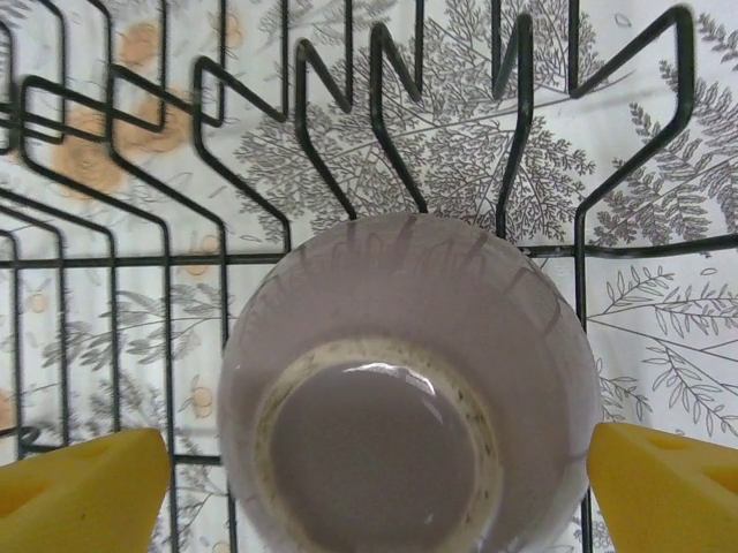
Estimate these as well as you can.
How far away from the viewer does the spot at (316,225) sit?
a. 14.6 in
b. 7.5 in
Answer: b
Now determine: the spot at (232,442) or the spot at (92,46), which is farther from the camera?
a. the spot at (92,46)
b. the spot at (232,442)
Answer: a
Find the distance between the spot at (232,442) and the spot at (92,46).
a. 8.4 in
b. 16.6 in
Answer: a
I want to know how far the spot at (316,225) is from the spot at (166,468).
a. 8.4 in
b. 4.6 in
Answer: b
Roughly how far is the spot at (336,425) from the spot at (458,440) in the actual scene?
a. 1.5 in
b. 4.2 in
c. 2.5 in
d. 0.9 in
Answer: d
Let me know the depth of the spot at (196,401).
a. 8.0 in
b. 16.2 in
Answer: a
